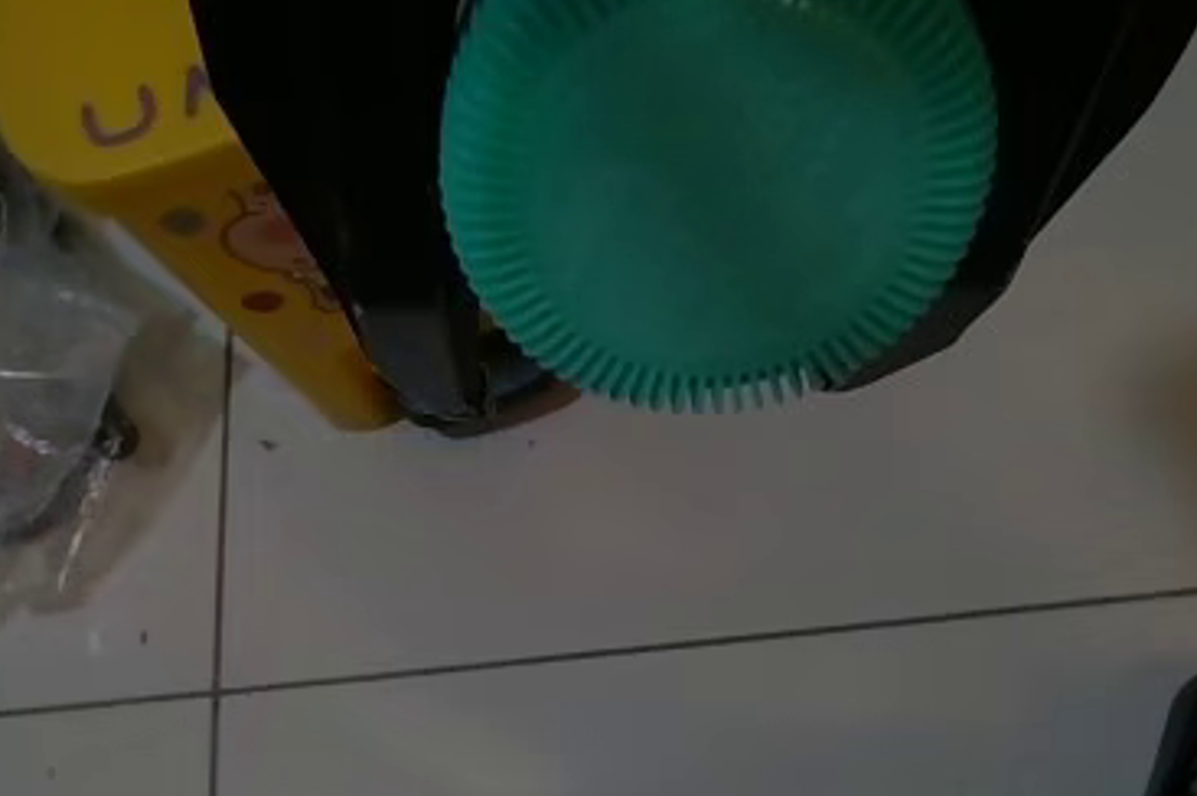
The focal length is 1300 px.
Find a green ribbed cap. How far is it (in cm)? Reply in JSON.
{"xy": [719, 112], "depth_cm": 6.6}
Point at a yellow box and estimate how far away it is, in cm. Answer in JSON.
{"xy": [86, 57], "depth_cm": 42.5}
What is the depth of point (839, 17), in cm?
6.4
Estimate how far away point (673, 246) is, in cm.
7.0
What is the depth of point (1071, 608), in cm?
55.3
